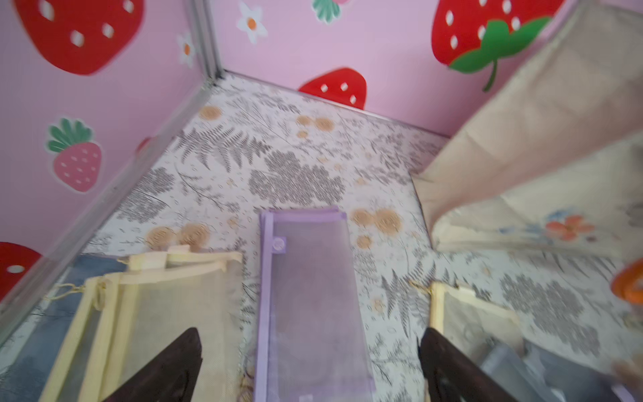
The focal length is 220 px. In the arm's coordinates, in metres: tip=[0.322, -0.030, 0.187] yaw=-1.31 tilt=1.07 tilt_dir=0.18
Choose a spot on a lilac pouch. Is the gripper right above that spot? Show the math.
Lilac pouch: at (313, 362)
Spot straight below the gripper: (291, 357)
Error right in the picture ≈ 0.024 m
Error up in the picture ≈ -0.004 m
Picture right, in the arm's axes = (cos(yaw), sin(yaw)) = (cos(-1.31), sin(-1.31)) = (0.258, -0.966)
Picture up, in the arm's axes = (-sin(yaw), cos(yaw)) = (0.966, 0.258)
Move = error right × picture right + error up × picture up = 0.024 × (0.258, -0.966) + (-0.004) × (0.966, 0.258) = (0.002, -0.024) m
New position = tip + move = (0.322, -0.030) + (0.002, -0.024) = (0.324, -0.054) m
Length of the move = √(0.002² + (-0.024)²) = 0.024 m
Lined up (within 0.02 m)? 0.024 ≥ 0.02, so no
